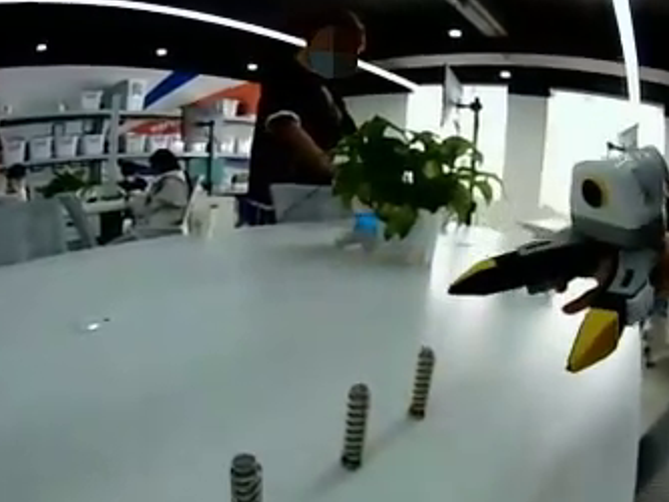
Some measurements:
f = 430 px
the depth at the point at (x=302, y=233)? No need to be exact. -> It's roughly 1.37 m from the lens.
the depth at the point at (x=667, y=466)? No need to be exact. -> It's roughly 0.22 m from the lens.
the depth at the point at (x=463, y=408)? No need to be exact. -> It's roughly 0.34 m from the lens.
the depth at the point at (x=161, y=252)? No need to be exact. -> It's roughly 0.99 m from the lens.
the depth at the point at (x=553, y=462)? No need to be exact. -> It's roughly 0.26 m from the lens.
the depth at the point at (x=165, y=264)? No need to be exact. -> It's roughly 0.87 m from the lens.
